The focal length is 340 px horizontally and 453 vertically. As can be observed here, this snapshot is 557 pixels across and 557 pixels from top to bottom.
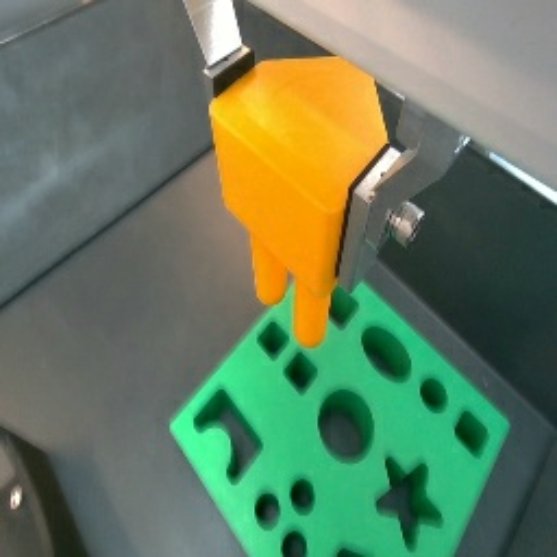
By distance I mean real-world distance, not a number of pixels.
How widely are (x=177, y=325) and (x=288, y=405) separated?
0.169 metres

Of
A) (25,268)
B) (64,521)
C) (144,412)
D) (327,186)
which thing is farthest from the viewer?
(25,268)

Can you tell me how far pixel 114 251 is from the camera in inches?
18.53

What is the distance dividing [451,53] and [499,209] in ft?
1.007

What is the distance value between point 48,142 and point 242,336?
0.307 meters

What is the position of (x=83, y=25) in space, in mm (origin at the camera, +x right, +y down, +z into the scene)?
(-223, -225, 397)

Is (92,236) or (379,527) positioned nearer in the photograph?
(379,527)

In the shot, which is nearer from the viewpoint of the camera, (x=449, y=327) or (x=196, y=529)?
(x=196, y=529)

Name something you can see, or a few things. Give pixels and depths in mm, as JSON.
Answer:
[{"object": "board", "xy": [392, 425], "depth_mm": 322}]

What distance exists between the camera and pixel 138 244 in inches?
18.72

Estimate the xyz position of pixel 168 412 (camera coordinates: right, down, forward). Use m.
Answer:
(-0.115, 0.112, 0.376)

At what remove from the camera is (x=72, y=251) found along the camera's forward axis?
47.1cm

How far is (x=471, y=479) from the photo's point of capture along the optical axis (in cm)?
30.1

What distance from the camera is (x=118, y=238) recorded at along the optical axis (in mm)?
481

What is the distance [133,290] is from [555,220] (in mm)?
453

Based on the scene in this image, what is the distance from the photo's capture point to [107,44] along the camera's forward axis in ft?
1.385

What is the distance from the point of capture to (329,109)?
12.9 cm

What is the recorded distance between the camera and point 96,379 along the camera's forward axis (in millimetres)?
393
